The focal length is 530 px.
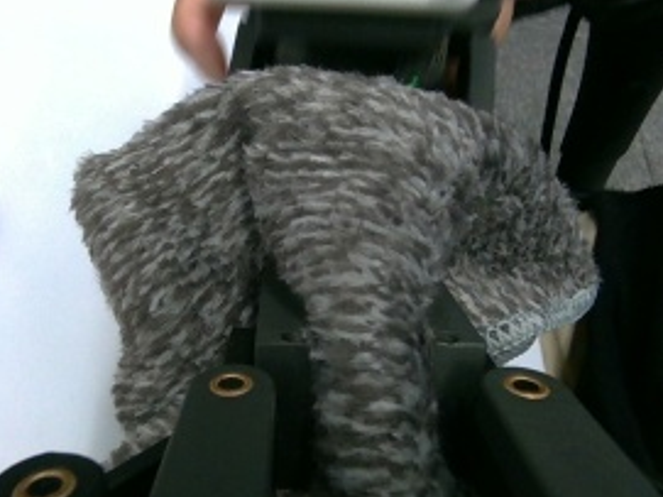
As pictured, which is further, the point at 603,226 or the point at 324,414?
the point at 603,226

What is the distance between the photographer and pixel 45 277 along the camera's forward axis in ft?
0.861

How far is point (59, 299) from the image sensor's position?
0.847ft

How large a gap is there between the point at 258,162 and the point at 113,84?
262 millimetres

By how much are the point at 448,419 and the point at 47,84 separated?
1.068 feet

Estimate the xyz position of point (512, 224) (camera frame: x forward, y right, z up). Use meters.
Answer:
(0.119, 0.039, 0.005)

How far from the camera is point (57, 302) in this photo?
257 mm

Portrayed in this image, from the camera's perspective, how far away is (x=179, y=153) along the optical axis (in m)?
0.110

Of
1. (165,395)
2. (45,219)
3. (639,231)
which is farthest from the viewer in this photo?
(639,231)

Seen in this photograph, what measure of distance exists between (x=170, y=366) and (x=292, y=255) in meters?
0.040

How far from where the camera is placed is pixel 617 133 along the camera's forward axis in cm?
48.5

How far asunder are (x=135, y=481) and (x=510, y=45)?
4.258 feet

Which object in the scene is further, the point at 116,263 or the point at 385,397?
the point at 116,263

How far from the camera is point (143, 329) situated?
0.358 ft

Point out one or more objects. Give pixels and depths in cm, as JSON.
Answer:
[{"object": "grey fuzzy cloth", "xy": [331, 253], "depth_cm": 8.5}]

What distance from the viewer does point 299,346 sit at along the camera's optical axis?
79mm

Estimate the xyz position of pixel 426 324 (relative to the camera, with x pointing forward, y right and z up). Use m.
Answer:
(0.086, 0.015, -0.012)

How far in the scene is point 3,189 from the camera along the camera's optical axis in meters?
0.283
